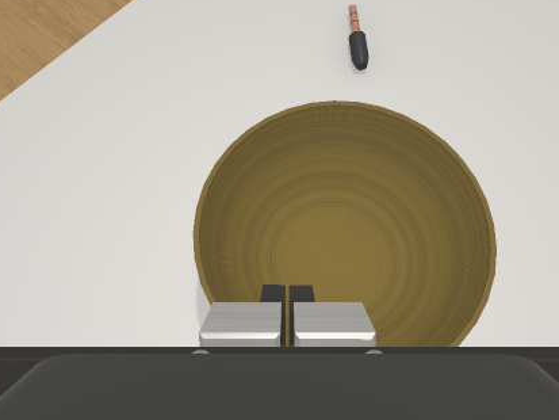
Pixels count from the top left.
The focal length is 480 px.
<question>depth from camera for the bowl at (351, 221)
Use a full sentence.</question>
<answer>By my estimate, the bowl at (351, 221) is 31.5 cm from the camera.</answer>
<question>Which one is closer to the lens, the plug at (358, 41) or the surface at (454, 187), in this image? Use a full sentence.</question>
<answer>Depth-wise, of the plug at (358, 41) and the surface at (454, 187), the nearer is the surface at (454, 187).</answer>
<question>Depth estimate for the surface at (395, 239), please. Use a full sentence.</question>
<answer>The distance between the lens and the surface at (395, 239) is 30.8 cm.</answer>
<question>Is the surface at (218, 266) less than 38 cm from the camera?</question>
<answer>Yep.</answer>
